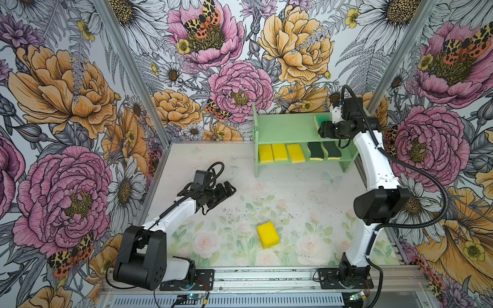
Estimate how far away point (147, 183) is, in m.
1.067
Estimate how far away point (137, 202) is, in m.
0.968
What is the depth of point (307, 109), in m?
1.119
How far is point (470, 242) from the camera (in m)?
0.608
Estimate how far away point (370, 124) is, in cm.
56.0
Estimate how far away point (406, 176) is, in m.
0.858
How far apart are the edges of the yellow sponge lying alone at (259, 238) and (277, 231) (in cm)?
7.9
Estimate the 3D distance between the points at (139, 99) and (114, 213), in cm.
56.4
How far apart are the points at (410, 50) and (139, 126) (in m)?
1.296
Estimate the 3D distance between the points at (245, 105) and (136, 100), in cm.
54.7
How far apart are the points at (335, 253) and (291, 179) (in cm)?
40.1
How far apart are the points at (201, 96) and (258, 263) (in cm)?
85.6
